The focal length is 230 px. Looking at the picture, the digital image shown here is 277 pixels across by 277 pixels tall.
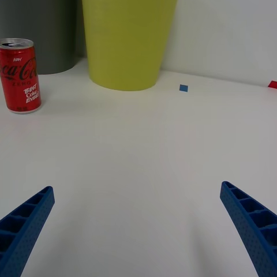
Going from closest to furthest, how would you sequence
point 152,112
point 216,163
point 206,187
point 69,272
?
1. point 69,272
2. point 206,187
3. point 216,163
4. point 152,112

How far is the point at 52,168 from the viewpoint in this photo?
26.5 centimetres

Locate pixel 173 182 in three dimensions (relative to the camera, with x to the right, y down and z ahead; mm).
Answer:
(41, 51, 271)

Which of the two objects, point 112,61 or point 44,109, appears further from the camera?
point 112,61

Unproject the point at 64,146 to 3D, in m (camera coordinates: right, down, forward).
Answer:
(-0.098, 0.010, 0.301)

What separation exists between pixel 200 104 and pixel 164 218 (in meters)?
0.287

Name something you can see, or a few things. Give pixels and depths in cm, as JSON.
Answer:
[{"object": "gray bin", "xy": [37, 9], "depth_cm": 40.5}, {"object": "light green bin", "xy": [129, 20], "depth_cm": 38.0}, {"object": "can", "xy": [19, 83], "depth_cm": 32.0}]

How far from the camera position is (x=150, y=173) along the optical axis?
0.278 m

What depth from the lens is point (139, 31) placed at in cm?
39.3

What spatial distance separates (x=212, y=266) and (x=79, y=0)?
0.551 m

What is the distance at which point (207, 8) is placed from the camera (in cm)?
50.5

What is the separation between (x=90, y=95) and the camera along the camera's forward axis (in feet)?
1.416

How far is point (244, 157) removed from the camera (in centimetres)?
32.7

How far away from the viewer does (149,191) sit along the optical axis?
0.255 m

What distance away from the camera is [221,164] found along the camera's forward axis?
30.7 centimetres

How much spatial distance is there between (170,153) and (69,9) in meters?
0.369

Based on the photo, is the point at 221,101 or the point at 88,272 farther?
the point at 221,101

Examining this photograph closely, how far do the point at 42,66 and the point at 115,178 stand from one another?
34.4cm
